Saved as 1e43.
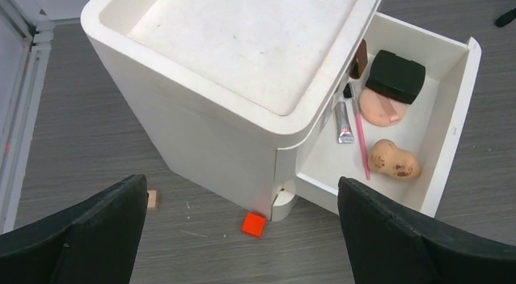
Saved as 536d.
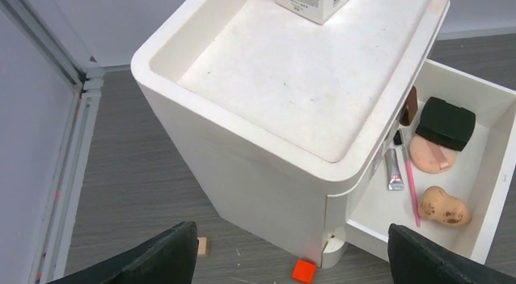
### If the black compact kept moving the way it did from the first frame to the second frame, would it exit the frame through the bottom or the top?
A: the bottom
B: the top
A: the bottom

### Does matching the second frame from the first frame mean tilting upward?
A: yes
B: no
A: yes

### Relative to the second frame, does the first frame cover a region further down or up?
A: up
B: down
B: down

